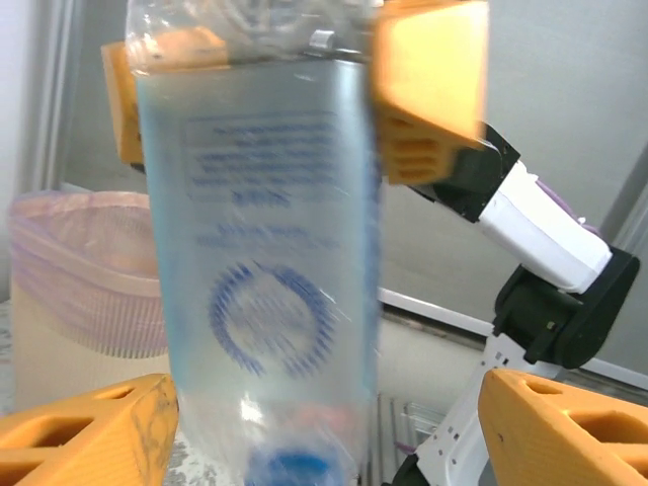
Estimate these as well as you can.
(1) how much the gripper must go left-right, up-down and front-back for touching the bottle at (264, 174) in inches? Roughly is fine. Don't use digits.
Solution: one inch left, then two inches up, then zero inches forward
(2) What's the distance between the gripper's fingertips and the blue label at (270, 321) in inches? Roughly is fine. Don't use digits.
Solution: one inch
